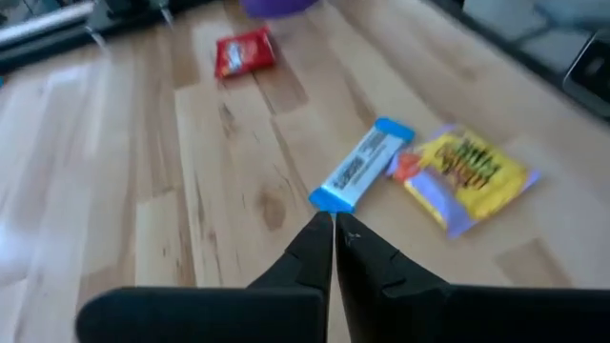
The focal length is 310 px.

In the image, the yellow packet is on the right.
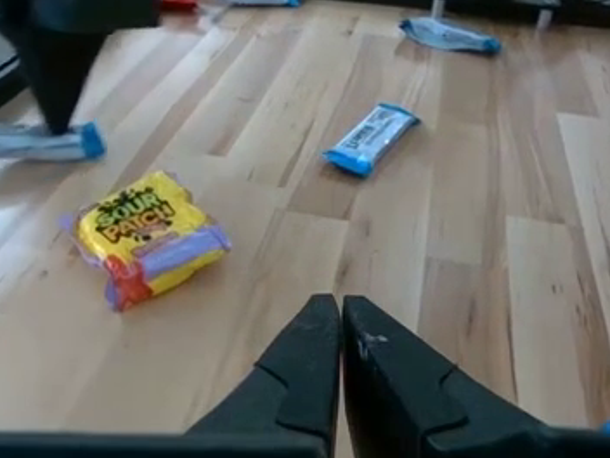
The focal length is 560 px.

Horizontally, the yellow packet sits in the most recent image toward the left.
